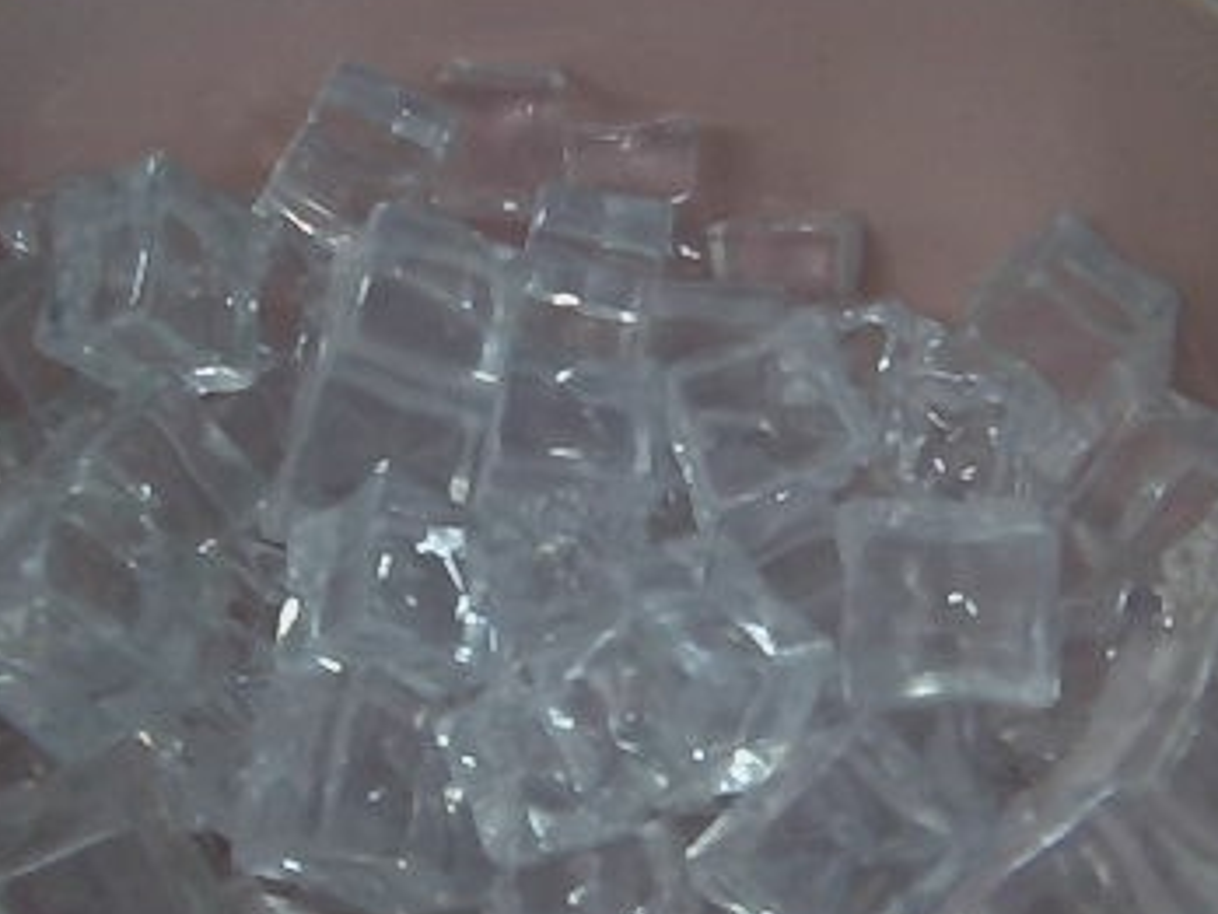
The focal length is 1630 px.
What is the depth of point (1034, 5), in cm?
22.5
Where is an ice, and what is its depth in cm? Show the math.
Position in the image: (946, 579)
Edge pixels: (845, 604), (1055, 604)
Size in the image = 1055 - 845 = 210 px
Real size ~ 2.5 cm
Depth = focal length * real size / size in the image = 1630 * 2.5 / 210 = 19.4 cm
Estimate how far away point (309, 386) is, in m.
0.22
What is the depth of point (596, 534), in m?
0.21
